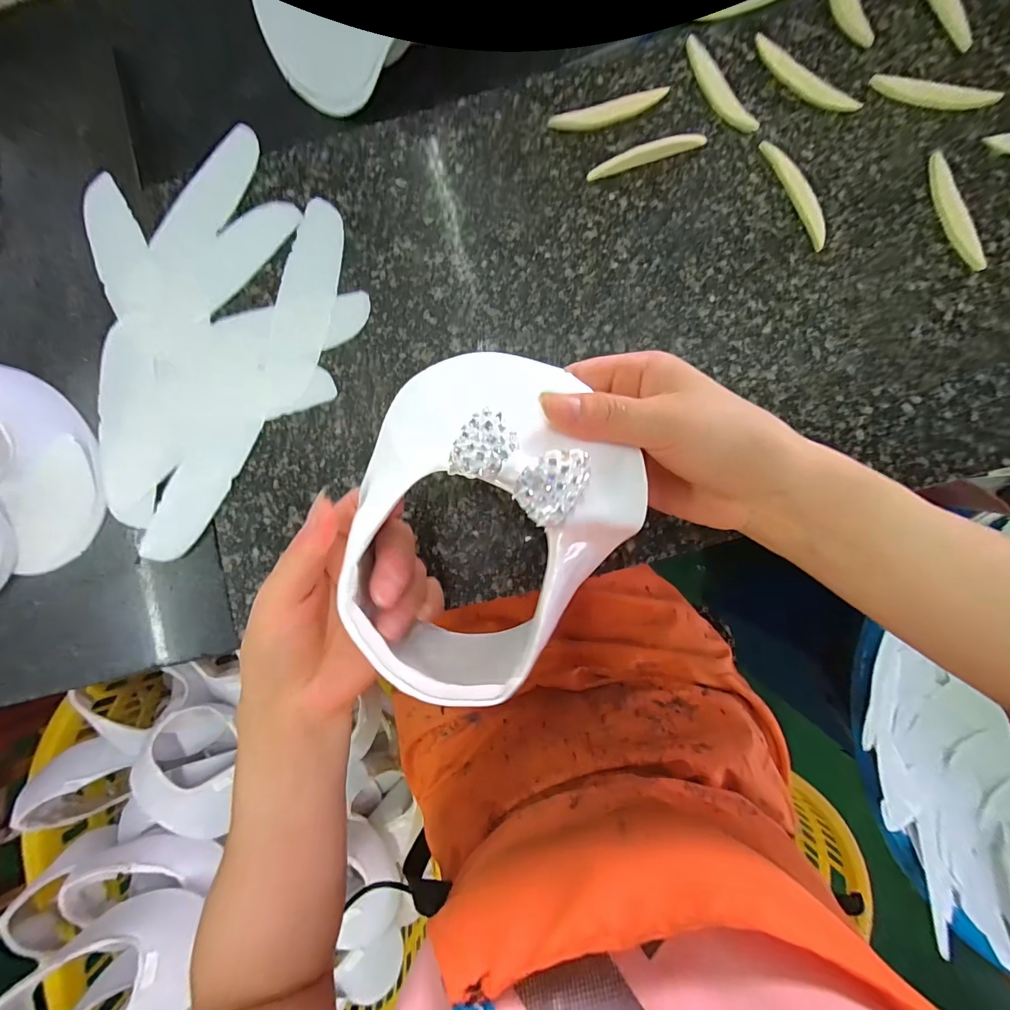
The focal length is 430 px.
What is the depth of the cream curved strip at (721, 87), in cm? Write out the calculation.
Endpoints: (686, 38), (753, 132)
Physical span: about 7.8 cm
Apparent span = sqrt((753 - 686)^2 + (132 - 38)^2) = 115 px
Distance from the camera = focal length * physical span / apparent span = 430 * 7.8 / 115 = 29.2 cm
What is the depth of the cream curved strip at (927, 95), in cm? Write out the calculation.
Endpoints: (868, 81), (999, 101)
Physical span: about 8.6 cm
Apparent span = sqrt((999 - 868)^2 + (101 - 81)^2) = 133 px
Distance from the camera = focal length * physical span / apparent span = 430 * 8.6 / 133 = 27.8 cm
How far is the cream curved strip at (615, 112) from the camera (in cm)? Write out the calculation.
Endpoints: (548, 127), (668, 94)
Physical span: about 8.5 cm
Apparent span = sqrt((668 - 548)^2 + (127 - 94)^2) = 124 px
Distance from the camera = focal length * physical span / apparent span = 430 * 8.5 / 124 = 29.5 cm
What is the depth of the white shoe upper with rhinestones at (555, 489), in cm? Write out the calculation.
Endpoints: (578, 379), (366, 659)
Physical span: about 16.4 cm
Apparent span = sqrt((578 - 366)^2 + (659 - 379)^2) = 351 px
Distance from the camera = focal length * physical span / apparent span = 430 * 16.4 / 351 = 20.1 cm
